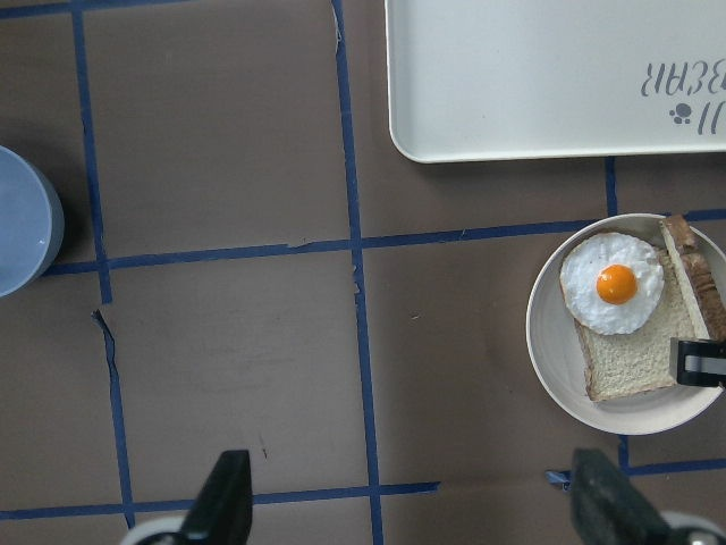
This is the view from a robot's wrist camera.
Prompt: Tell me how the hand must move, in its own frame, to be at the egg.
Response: right 197 mm / up 23 mm / forward 301 mm

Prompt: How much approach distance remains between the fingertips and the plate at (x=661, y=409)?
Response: approximately 314 mm

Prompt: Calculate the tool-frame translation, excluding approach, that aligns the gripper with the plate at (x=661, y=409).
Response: right 256 mm / down 102 mm

